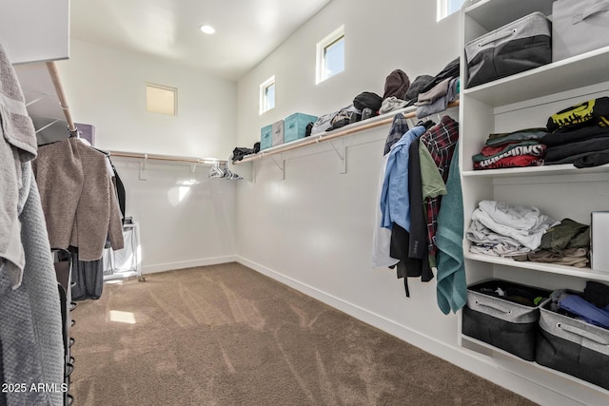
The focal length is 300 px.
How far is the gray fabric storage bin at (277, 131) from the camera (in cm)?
334.3
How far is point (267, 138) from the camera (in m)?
3.594
